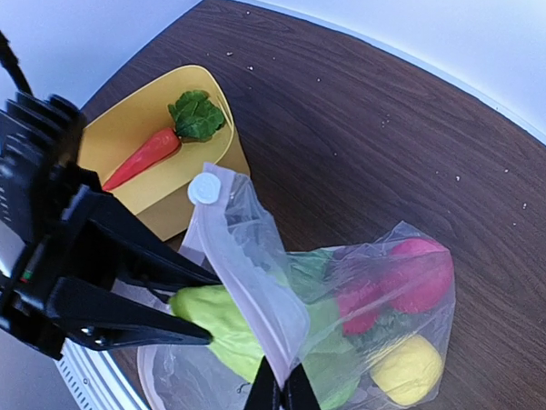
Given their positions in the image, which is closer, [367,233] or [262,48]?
[367,233]

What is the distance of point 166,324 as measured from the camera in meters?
0.134

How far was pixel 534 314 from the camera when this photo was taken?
28.2 cm

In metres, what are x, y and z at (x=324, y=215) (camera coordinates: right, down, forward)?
(0.069, 0.014, 0.406)

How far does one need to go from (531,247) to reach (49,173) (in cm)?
48.5

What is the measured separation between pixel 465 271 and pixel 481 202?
0.329 feet

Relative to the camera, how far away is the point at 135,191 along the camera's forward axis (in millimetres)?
498

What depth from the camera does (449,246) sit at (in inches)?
13.74

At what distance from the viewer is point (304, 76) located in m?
0.509

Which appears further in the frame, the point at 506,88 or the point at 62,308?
the point at 506,88

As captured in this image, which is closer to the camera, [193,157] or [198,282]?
[198,282]

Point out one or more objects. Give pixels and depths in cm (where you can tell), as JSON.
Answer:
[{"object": "bag", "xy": [385, 263]}, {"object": "tub", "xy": [122, 126], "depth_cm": 46.5}, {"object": "white zipper slider", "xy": [203, 188], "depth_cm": 14.7}, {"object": "yellow lemon", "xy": [405, 370]}]

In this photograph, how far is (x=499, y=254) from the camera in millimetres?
325

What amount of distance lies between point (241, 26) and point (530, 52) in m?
0.574

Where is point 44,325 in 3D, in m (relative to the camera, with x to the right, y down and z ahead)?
(-0.115, 0.060, 0.118)

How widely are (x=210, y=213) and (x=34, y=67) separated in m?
0.757

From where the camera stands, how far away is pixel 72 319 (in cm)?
11.1

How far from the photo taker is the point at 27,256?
114mm
